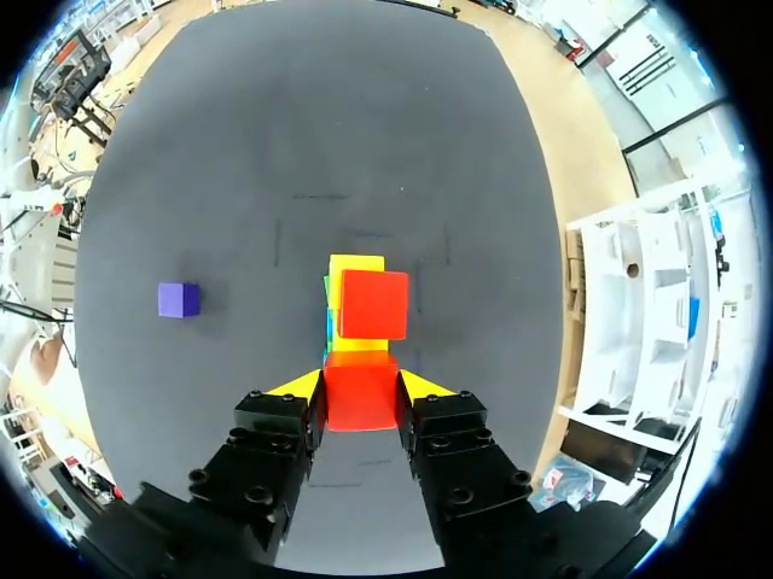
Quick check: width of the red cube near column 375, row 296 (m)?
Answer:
0.030
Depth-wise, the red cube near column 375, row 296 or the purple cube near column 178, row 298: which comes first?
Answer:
red cube
